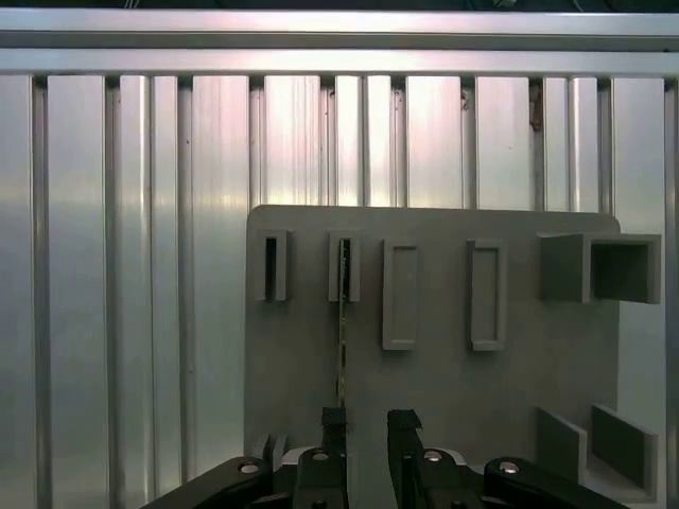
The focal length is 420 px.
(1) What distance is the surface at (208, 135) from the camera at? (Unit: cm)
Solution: 23.3
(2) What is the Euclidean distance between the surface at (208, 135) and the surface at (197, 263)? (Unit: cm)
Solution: 7.2
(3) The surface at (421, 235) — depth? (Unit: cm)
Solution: 22.7
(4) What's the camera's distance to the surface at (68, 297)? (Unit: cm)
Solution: 23.0
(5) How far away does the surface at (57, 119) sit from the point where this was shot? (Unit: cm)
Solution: 23.0
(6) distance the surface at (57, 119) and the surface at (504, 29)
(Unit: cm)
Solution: 25.4
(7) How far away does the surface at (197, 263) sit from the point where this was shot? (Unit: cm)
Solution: 23.2
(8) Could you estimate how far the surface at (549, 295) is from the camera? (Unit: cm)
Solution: 22.1
